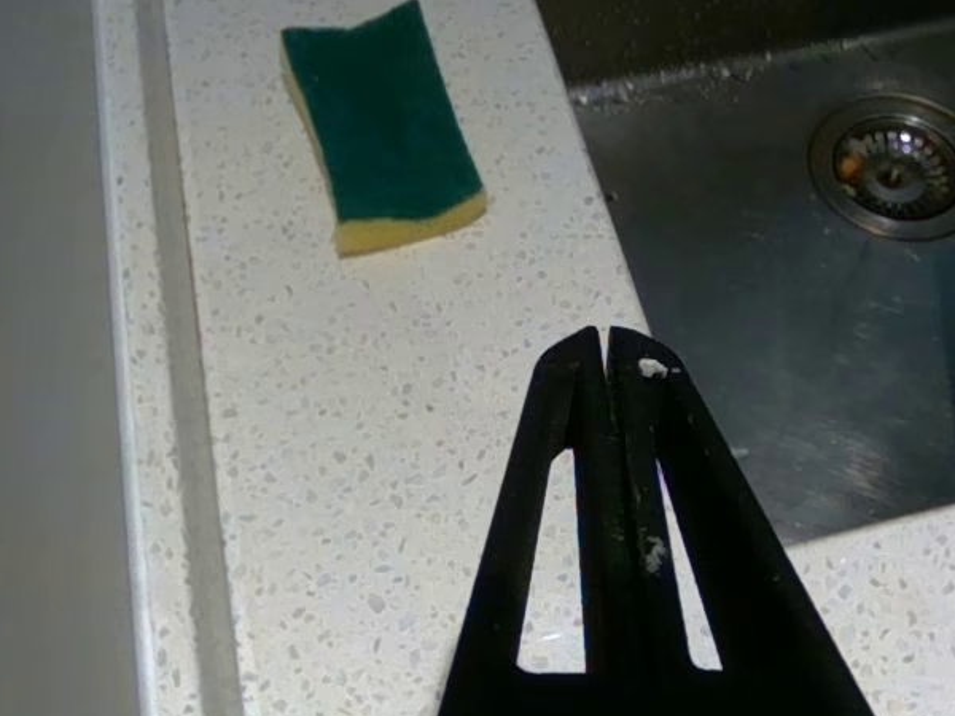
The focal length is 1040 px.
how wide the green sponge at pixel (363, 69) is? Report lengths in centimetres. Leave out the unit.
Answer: 4.9
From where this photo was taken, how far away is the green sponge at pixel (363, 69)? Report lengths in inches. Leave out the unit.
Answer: 14.4
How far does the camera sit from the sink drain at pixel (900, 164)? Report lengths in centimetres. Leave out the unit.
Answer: 67.8
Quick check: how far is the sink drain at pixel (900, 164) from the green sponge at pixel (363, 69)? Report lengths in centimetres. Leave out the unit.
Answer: 43.6
